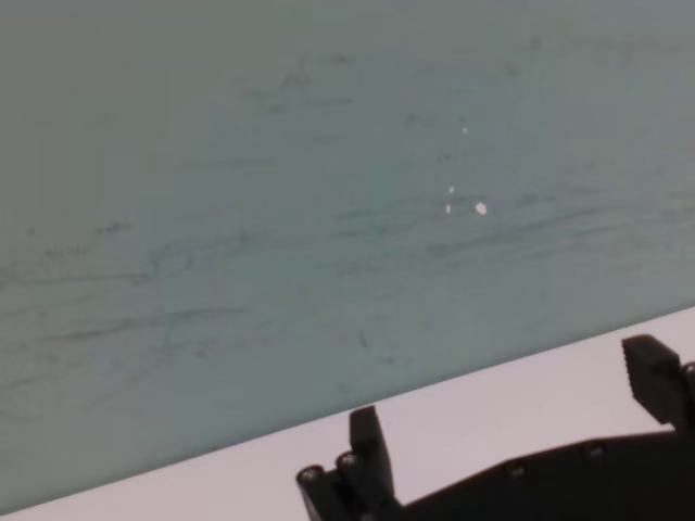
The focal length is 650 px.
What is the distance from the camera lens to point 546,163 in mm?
485

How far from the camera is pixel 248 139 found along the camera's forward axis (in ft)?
1.356

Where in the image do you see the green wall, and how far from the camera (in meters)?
(327, 195), 0.437 meters

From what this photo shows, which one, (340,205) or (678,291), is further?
(678,291)

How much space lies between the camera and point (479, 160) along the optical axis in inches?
18.40

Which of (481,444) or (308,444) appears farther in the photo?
(308,444)

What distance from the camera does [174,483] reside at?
0.416 m

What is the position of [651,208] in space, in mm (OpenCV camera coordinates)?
(235, -51, 525)

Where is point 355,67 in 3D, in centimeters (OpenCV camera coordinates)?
(0.0, -13.3, 42.5)

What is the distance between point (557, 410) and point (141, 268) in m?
0.281

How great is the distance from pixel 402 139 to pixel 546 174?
119 millimetres

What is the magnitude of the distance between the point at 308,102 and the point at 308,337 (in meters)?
0.158

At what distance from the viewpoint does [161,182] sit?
402 millimetres

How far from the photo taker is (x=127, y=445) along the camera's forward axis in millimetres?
431

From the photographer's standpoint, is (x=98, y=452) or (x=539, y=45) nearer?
(x=98, y=452)

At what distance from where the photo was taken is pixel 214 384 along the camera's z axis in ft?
1.445

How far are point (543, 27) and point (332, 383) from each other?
0.957 feet

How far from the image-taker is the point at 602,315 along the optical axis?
532mm
